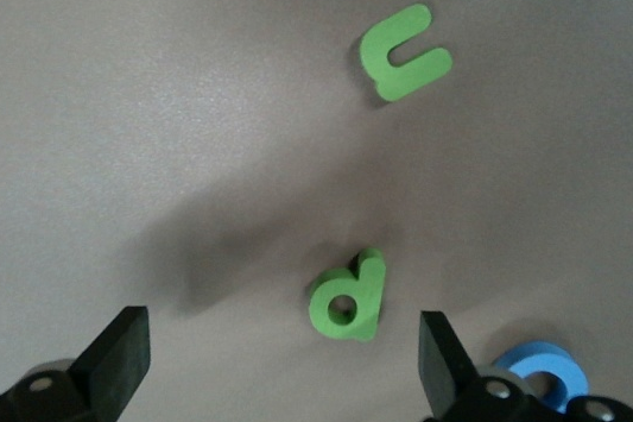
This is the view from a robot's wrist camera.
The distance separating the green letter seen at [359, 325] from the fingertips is 1.1 inches.
